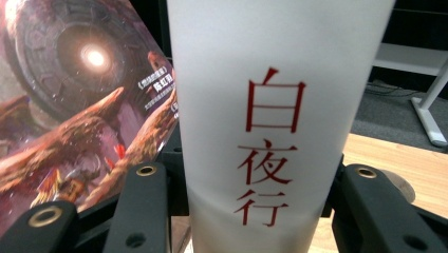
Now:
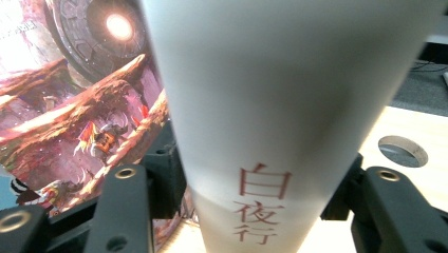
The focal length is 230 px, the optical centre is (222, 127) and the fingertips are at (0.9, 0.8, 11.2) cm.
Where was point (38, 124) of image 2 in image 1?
out of view
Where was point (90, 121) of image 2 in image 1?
[53, 168]
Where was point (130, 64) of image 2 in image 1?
[106, 99]
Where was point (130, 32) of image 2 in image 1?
[108, 63]
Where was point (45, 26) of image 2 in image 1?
[4, 58]
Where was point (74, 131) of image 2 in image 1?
[32, 181]
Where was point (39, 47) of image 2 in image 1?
out of view
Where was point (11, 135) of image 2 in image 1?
out of view
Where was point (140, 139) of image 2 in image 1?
[114, 184]
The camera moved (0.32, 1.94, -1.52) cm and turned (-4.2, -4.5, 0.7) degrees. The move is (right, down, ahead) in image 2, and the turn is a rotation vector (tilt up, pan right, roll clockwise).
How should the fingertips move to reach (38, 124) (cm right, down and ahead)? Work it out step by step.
Match in image 1: out of view, so can't triangulate
Depth ≈ 14.1 cm
Right of the camera = (x − centre x) × depth ÷ focal length = (38 − 222) × 14.1 ÷ 230 = -11.3 cm
Down from the camera = (y − centre y) × depth ÷ focal length = (124 − 127) × 14.1 ÷ 230 = -0.2 cm
Offset = (right, down, depth) − fingertips = (-11.3, -0.2, 14.1) − (0.9, 0.8, 11.2) = (-12.2, -1.0, 2.9) cm
If I closed now, would that point be between the fingertips? no
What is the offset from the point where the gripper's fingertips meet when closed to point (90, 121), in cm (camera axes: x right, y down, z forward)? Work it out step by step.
Match in image 1: (53, 168)
Lens distortion: small
With the camera's turn undone = (53, 168) rotated by (4.2, 4.5, -0.7) degrees = (81, 151)
Disparity in y = 151 − 121 = 30 px
Pixels from centre = 151 − 127 = 24 px
Depth = (focal length × move down − pixels from centre × move ahead) ÷ disparity = (230 × 1.94 − 24 × (-1.52)) ÷ 30 = (446.2 − (-36.48)) ÷ 30 = 482.68 ÷ 30 = 16.1 cm
Right of the camera ≈ -9.4 cm
Down from the camera ≈ -0.4 cm
Offset = (right, down, depth) − fingertips = (-9.4, -0.4, 16.1) − (0.9, 0.8, 11.2) = (-10.3, -1.2, 4.9) cm
If I closed now, would that point be between the fingertips? no
